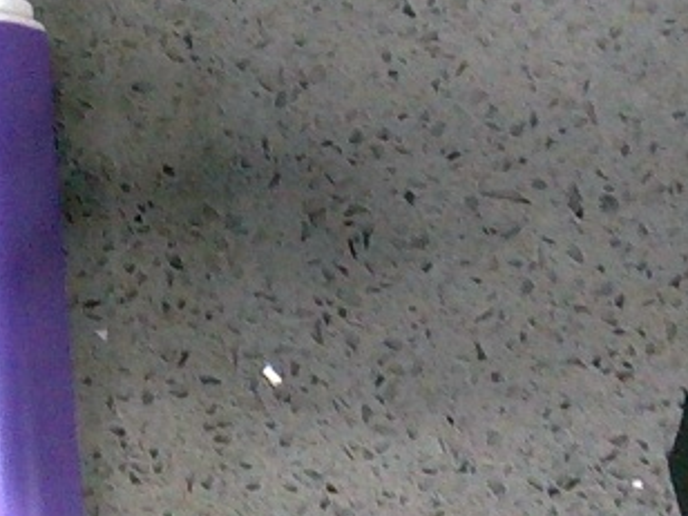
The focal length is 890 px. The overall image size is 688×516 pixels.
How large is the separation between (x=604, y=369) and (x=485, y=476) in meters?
0.026

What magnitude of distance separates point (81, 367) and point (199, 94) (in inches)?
1.91

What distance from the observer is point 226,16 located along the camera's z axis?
146 millimetres

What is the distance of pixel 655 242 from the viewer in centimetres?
15.5

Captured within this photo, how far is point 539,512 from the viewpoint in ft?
0.491

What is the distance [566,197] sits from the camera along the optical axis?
0.153 meters

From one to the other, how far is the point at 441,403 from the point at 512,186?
0.123ft

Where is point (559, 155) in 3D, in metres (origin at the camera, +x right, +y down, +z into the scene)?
(0.035, -0.017, 0.153)

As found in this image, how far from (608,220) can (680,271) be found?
1.5cm

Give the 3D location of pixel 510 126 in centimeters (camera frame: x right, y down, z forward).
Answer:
(2.7, -2.2, 15.2)

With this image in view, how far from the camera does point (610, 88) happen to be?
15.5cm

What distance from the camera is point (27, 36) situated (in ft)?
0.427

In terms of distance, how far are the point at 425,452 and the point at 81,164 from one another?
0.073m

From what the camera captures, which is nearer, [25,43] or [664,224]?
[25,43]

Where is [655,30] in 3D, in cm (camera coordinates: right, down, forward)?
(5.2, -3.8, 15.6)

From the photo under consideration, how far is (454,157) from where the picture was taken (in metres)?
0.151

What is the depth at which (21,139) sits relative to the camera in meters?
0.129

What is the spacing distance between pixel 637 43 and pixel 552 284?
0.141 ft

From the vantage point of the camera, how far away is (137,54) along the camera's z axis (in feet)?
0.472
